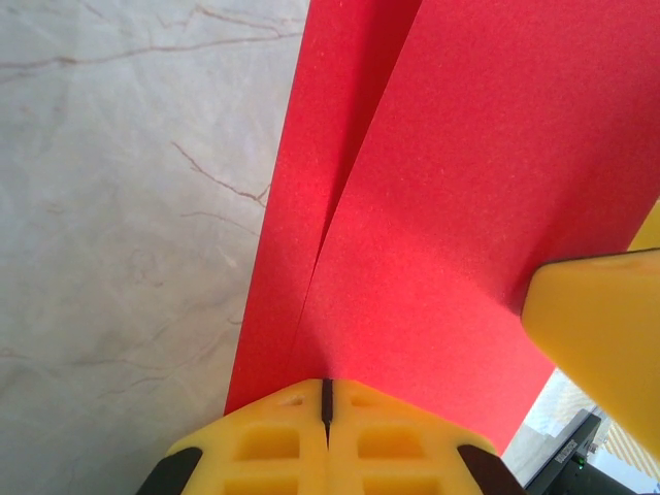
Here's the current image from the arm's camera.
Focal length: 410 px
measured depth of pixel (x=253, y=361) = 7.7 cm
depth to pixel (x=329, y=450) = 6.2 cm
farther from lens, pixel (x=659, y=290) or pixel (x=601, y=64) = pixel (x=601, y=64)
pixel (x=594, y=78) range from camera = 9.0 cm
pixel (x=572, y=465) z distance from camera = 36.1 cm
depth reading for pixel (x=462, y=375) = 11.5 cm
